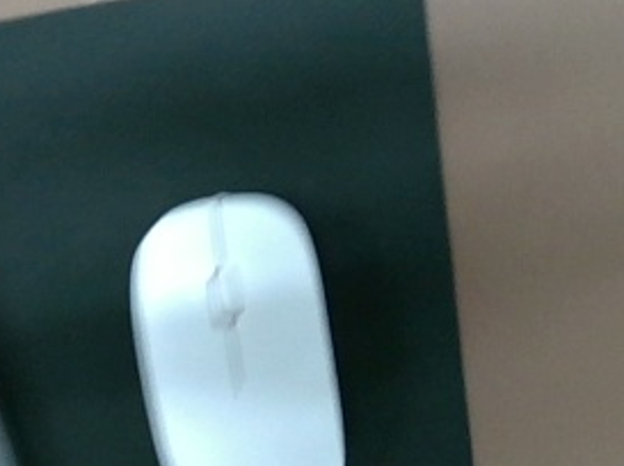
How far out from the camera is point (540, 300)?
11.72 inches

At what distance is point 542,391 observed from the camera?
0.308 metres

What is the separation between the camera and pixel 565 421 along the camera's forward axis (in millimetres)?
312

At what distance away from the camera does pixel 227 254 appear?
27.9 cm

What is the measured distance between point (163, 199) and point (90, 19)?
0.061m

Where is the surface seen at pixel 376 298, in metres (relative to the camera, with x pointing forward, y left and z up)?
(0.294, -0.020, -0.021)

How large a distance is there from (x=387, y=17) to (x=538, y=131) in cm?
5.8

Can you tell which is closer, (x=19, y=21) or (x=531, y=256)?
(x=19, y=21)

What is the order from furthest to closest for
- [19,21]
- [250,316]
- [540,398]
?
[540,398]
[250,316]
[19,21]

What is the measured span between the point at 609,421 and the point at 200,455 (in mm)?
137

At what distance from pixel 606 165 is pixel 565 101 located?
0.024m

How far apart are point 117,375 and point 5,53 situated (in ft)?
0.374

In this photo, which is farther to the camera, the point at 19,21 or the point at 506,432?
the point at 506,432

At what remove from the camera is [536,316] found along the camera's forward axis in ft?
0.982

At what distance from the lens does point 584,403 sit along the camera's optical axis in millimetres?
310

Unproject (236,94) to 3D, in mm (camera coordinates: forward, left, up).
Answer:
(271, 24, 43)

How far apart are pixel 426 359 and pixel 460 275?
0.101 feet

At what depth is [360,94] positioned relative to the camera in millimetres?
272

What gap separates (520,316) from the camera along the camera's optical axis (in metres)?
0.299

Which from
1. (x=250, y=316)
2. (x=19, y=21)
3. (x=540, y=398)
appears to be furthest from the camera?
(x=540, y=398)

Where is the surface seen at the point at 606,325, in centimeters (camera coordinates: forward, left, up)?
(30.2, -9.4, -3.0)

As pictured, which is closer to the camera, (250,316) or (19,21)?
(19,21)

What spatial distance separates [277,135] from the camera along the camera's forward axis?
0.275 metres
